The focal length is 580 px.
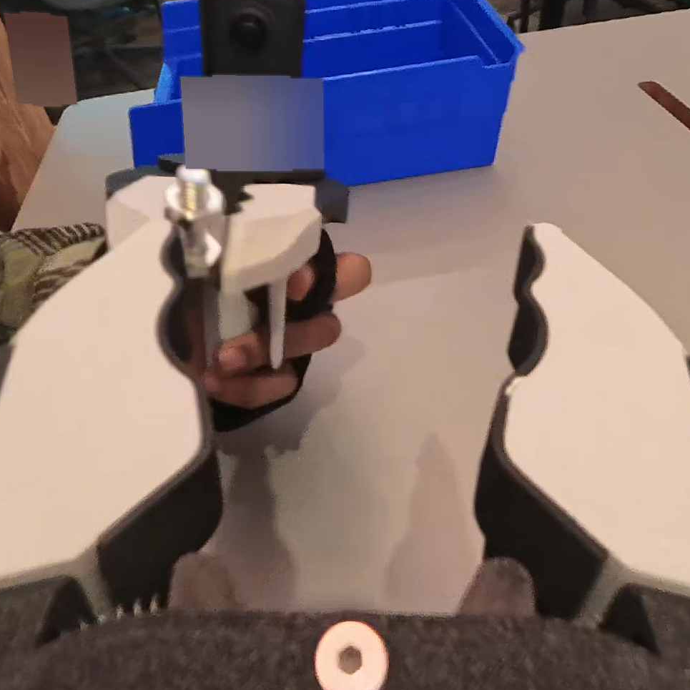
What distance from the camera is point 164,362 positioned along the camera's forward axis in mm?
87

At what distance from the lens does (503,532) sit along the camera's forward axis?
7.7 cm

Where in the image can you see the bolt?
(192, 224)

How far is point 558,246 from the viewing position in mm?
112

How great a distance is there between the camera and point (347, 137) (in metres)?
0.421

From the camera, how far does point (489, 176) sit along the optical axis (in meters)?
0.455

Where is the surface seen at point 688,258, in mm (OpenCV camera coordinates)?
(231, -61, 377)

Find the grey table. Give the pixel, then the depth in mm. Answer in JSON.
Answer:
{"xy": [598, 157], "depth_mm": 458}

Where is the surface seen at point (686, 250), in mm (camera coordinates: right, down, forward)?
(232, -67, 382)

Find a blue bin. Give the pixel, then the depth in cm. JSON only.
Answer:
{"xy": [412, 113], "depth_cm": 40.8}

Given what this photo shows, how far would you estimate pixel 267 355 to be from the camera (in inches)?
8.88

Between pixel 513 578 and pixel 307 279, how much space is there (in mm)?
169

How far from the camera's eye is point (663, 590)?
6.3cm

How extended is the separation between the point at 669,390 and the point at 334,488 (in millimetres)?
235

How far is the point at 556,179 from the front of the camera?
0.445 meters
